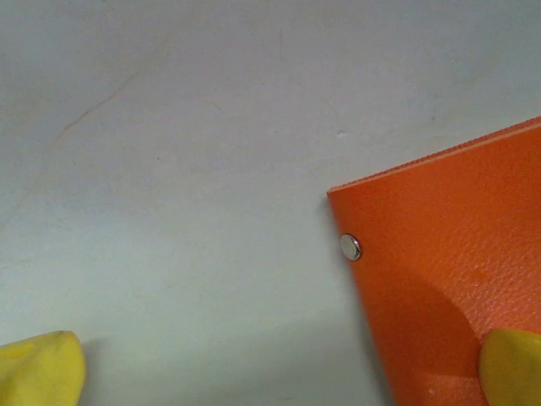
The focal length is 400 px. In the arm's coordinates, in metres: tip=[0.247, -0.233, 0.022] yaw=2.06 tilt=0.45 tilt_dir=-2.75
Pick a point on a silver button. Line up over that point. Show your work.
Silver button: pixel (350, 246)
Going straight down, the gripper lands at: (279, 339)
Offset right in the image ≈ 0.017 m
Offset up in the image ≈ 0.024 m
Image right, in the arm's axes = (cos(yaw), sin(yaw)) = (cos(2.06), sin(2.06)) = (-0.470, 0.883)
Image up, in the arm's axes = (-sin(yaw), cos(yaw)) = (-0.883, -0.470)
Move = offset right · image right + offset up · image up = 0.017 · (-0.470, 0.883) + 0.024 · (-0.883, -0.470) = (-0.029, 0.004) m
Goal = tip + move = (0.247, -0.233) + (-0.029, 0.004) = (0.218, -0.229) m
Length of the move = √((-0.029)² + 0.004²) = 0.029 m
Lined up already (within 0.02 m)? 0.029 ≥ 0.02, so no
